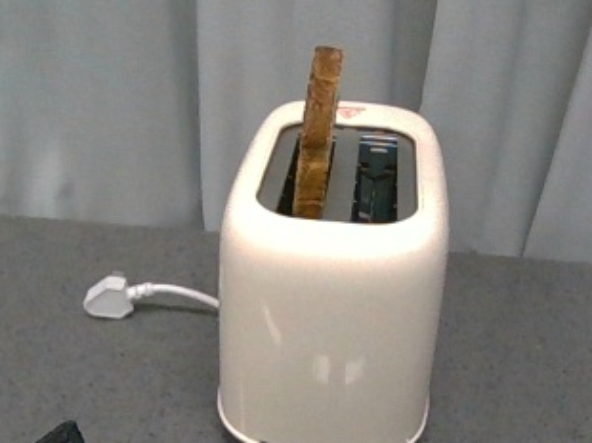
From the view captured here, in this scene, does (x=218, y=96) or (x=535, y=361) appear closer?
(x=535, y=361)

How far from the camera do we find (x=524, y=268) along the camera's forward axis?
700 millimetres

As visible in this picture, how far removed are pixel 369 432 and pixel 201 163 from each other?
0.363 m

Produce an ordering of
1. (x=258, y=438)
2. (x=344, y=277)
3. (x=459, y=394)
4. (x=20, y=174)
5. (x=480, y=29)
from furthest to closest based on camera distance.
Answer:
1. (x=20, y=174)
2. (x=480, y=29)
3. (x=459, y=394)
4. (x=258, y=438)
5. (x=344, y=277)

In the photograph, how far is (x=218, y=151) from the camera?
71.2 centimetres

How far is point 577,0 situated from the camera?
24.33 inches

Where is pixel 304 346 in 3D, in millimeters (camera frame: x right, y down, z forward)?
(5, 70, 420)

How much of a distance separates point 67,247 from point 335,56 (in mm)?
379

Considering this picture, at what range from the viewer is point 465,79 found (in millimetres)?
643

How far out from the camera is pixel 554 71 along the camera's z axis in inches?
25.29

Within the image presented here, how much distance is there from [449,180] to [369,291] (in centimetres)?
30.7

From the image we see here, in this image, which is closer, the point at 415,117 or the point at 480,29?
the point at 415,117

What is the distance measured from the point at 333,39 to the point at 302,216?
275 millimetres

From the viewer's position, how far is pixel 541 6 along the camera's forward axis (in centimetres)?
62.1

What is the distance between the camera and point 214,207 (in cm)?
73.5

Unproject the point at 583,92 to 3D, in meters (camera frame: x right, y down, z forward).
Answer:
(0.234, -0.104, 0.625)

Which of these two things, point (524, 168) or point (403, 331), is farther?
point (524, 168)

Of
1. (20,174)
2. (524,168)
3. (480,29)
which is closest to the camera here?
(480,29)

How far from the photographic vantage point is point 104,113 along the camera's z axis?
71.6cm

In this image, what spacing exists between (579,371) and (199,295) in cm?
30.2

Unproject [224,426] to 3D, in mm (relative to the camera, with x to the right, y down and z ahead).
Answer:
(-48, 137, 498)

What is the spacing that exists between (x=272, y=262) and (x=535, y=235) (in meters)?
0.374

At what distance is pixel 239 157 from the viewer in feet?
2.334
